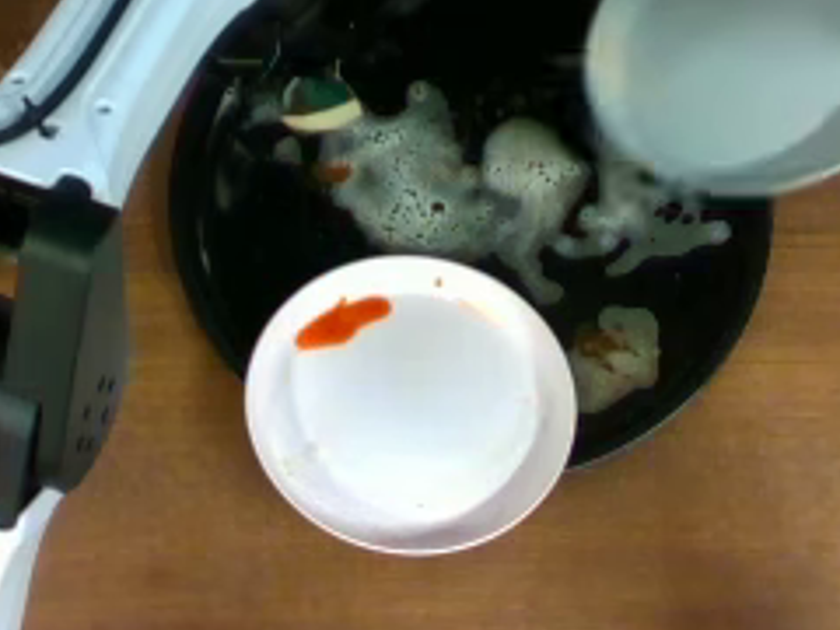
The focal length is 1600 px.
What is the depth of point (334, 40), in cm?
83.9
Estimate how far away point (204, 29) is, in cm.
64.4
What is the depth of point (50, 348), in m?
0.546
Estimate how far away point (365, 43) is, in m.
0.836
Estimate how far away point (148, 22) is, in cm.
60.1
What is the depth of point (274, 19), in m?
0.805
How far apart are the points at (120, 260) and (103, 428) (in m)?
0.082
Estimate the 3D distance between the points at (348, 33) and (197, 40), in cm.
20.8
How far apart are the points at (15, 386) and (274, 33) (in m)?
0.313
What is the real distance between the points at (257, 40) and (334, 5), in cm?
4.5
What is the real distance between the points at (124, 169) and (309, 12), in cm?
24.6
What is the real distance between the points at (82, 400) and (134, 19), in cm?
14.3
